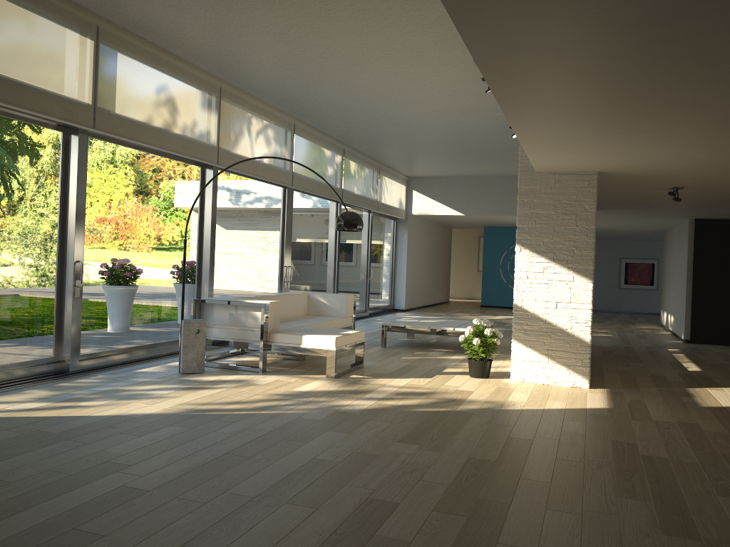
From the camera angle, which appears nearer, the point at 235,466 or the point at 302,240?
the point at 235,466

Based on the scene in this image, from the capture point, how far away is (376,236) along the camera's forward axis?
43.1ft

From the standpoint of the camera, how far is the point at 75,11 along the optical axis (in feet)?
16.7

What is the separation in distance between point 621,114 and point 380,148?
749 centimetres

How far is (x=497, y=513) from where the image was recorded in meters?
2.69

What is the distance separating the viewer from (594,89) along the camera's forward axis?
3.14 m

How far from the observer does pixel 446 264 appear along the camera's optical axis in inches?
716

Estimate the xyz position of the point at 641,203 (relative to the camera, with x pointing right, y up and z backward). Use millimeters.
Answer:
(3518, 791, -8049)

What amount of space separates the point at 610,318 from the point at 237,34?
39.4 feet

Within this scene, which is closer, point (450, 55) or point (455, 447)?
point (455, 447)

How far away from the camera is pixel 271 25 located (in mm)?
5400

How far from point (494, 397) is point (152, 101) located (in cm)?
415

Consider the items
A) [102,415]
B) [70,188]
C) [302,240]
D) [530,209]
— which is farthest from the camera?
[302,240]

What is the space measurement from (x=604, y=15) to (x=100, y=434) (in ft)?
10.9

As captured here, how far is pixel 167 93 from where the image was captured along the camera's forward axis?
6245 millimetres

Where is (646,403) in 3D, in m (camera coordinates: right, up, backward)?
(2.29, -1.12, -5.13)

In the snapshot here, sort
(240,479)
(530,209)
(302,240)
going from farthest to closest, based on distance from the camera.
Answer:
(302,240)
(530,209)
(240,479)

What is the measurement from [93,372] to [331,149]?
5728 mm

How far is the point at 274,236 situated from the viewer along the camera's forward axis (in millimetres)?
8575

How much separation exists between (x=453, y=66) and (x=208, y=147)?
109 inches

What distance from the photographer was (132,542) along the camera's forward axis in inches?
90.0

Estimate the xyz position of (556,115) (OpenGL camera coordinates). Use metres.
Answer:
(1.12, 0.88, -3.70)

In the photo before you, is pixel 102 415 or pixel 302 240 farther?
pixel 302 240
